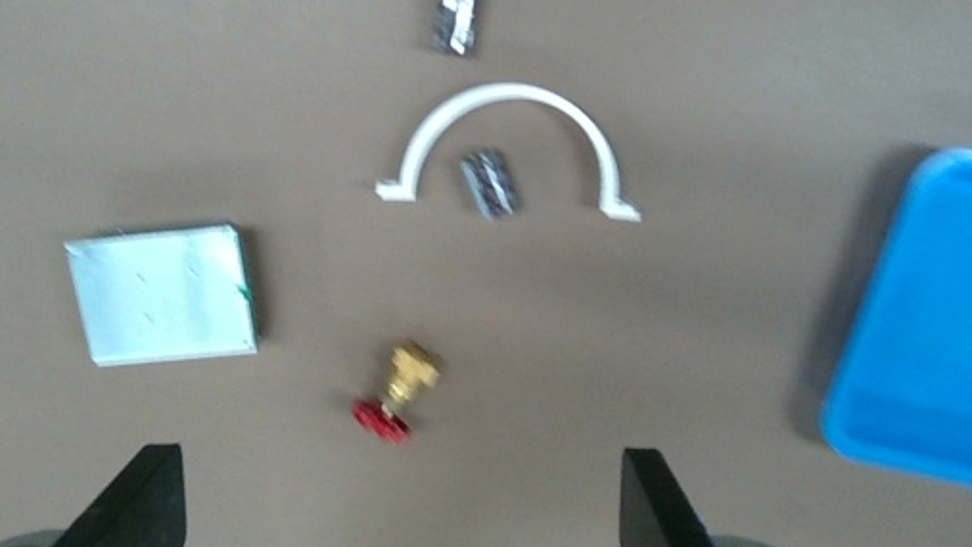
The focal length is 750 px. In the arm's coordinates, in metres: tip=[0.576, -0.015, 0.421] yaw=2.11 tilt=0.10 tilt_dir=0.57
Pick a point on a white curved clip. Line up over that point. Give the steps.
White curved clip: pixel (397, 190)
Going straight down, the gripper lands at: (434, 187)
Offset right in the picture ≈ -0.028 m
Offset up in the picture ≈ 0.000 m
Picture right, in the arm's axes = (cos(yaw), sin(yaw)) = (cos(2.11), sin(2.11)) = (-0.513, 0.858)
Picture up, in the arm's axes = (-sin(yaw), cos(yaw)) = (-0.858, -0.513)
Move = offset right × picture right + offset up × picture up = -0.028 × (-0.513, 0.858) + 0.000 × (-0.858, -0.513) = (0.014, -0.024) m
Goal = tip + move = (0.576, -0.015) + (0.014, -0.024) = (0.590, -0.039) m
Length of the move = √(0.014² + (-0.024)²) = 0.028 m
Lined up to begin with (within 0.02 m)? 0.028 ≥ 0.02, so no
